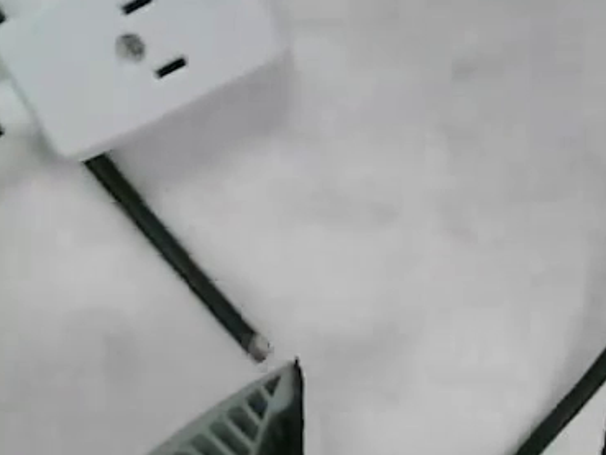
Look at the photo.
i need the depth for point (73, 413)
A rough figure will do. That's 18 centimetres.
Measure how much further back point (158, 385) is relative to point (503, 130). A rough figure will do. My estimate is 3 centimetres.
From the camera, how far is point (89, 404)? A rough figure will do. It's 18 centimetres away.
Say whether point (56, 289) is located less than 9 centimetres from the camera that shot this. Reply YES or NO. NO
How far off is point (475, 36) from whoever took this picture? A rough figure will do. I'd estimate 14 centimetres.
What's the camera depth reading for point (470, 94)? A rough figure will do. 14 centimetres.
What's the 3D distance point (89, 404) to point (158, 385)? A rough figure will do. roughly 2 centimetres
need distance point (470, 94) to point (73, 413)
A rough figure will do. About 12 centimetres.
